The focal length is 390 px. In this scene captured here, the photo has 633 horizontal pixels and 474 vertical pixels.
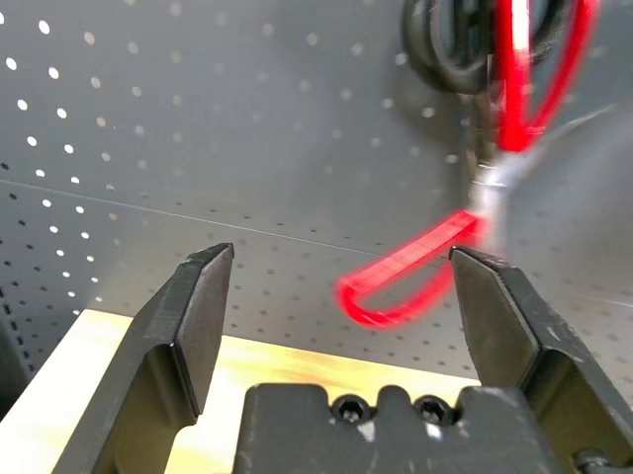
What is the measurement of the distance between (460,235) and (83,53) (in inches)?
9.64

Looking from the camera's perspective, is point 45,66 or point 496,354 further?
point 45,66

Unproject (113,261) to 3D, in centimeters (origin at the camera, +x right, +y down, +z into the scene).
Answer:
(-15.9, 1.8, 31.0)

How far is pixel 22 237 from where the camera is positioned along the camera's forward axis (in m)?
0.302

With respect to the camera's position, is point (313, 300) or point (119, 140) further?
point (313, 300)

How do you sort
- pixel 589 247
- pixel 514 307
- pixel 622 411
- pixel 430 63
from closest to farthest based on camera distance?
1. pixel 622 411
2. pixel 514 307
3. pixel 430 63
4. pixel 589 247

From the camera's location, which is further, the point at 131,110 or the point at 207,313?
the point at 131,110

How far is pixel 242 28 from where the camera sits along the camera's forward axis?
206mm

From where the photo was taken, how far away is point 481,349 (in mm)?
105

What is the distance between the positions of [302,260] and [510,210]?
149mm

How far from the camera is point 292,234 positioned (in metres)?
0.282

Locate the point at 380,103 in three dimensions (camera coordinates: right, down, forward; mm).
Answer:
(39, -78, 224)

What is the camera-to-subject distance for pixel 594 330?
318mm

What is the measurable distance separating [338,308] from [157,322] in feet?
0.831

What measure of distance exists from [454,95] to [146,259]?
0.247 metres

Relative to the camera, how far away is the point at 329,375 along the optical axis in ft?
1.125

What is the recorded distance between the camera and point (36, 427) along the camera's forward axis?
0.271 metres

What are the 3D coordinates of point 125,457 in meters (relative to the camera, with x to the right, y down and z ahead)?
(-0.030, 0.036, 0.063)

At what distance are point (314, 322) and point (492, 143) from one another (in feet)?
0.664

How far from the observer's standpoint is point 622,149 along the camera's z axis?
0.753ft

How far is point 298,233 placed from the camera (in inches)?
11.07

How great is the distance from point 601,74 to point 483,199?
0.290 ft

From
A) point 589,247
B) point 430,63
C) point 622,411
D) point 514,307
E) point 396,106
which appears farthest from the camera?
point 589,247
